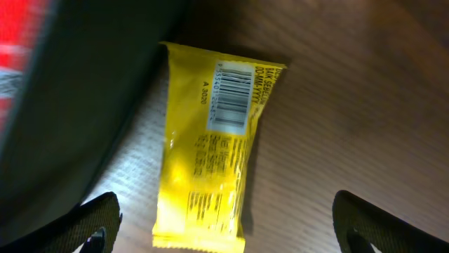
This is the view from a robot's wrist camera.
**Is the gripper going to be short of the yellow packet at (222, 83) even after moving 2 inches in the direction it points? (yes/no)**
No

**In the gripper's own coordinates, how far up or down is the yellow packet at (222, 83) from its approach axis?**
1.8 inches up

